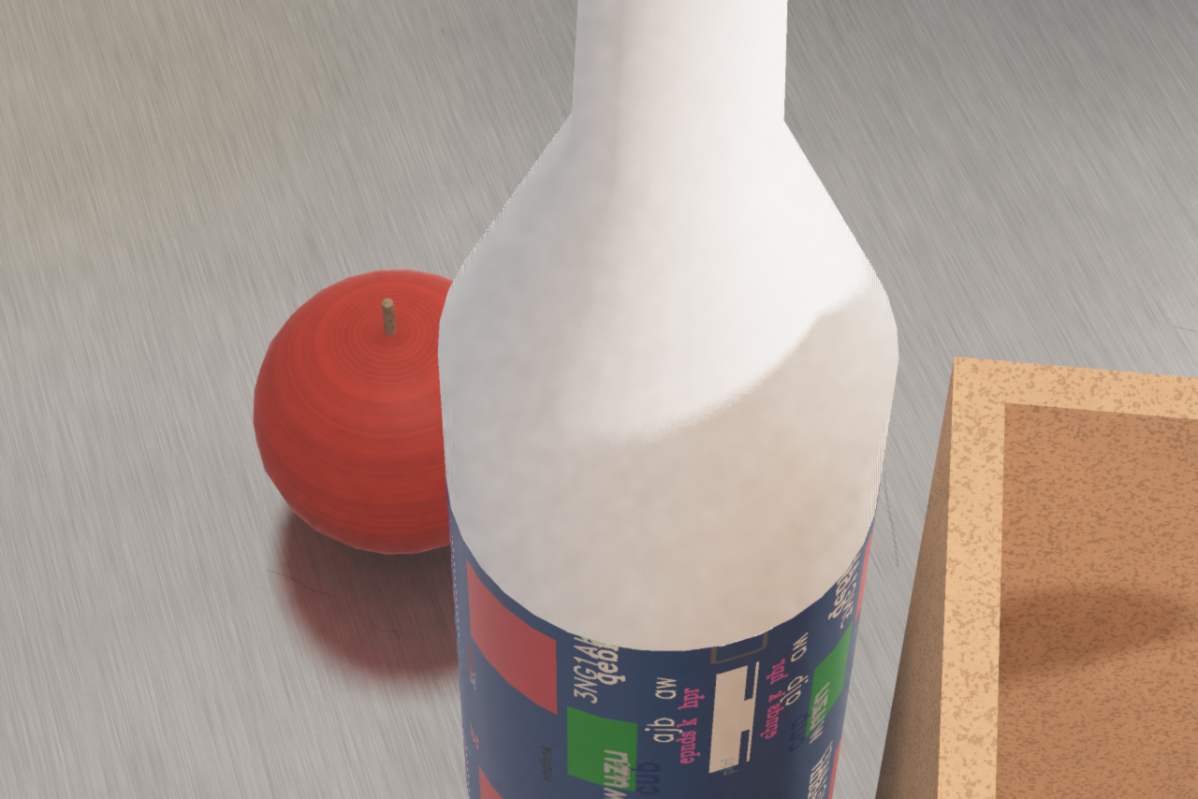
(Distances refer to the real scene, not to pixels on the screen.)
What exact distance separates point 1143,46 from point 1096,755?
0.313 meters

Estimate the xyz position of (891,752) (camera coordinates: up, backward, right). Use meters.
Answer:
(-0.062, -0.489, 0.051)

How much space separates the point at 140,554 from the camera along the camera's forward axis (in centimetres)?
65.8

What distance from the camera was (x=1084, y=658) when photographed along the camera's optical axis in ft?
1.532

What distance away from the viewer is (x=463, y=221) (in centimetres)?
71.9

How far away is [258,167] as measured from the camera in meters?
0.729

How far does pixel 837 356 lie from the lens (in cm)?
43.8

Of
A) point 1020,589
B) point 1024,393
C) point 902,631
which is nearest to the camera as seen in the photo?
point 1024,393

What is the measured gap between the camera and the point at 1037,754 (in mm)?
494

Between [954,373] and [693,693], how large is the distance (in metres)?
0.092

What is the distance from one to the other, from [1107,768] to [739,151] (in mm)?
153

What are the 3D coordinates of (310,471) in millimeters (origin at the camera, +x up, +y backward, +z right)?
(-16, -620, -64)

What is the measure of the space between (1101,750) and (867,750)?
0.141m

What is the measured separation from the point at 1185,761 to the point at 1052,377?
107 mm

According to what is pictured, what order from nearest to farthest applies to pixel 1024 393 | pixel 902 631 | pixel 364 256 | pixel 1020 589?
pixel 1024 393
pixel 1020 589
pixel 902 631
pixel 364 256

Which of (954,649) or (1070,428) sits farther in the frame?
(1070,428)

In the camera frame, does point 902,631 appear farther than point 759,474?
Yes

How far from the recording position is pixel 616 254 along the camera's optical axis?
417 millimetres

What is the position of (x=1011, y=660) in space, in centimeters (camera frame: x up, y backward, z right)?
(-4.4, -47.0, 6.9)

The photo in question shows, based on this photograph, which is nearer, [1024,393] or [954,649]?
[954,649]

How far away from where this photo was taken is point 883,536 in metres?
0.662

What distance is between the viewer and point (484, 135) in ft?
2.415

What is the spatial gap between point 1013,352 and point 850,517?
0.792ft
